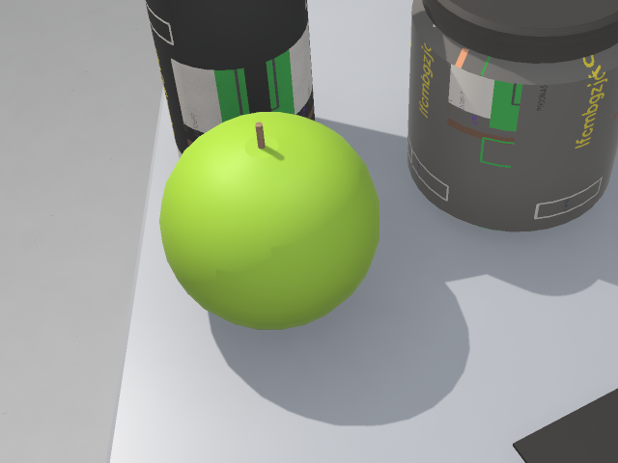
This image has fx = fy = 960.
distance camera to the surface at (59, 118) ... 165 centimetres
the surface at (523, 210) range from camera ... 38 centimetres
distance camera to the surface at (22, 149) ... 161 centimetres
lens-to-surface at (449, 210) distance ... 40 centimetres
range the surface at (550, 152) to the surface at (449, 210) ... 5 centimetres
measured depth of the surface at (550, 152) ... 36 centimetres
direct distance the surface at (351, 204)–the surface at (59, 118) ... 141 centimetres
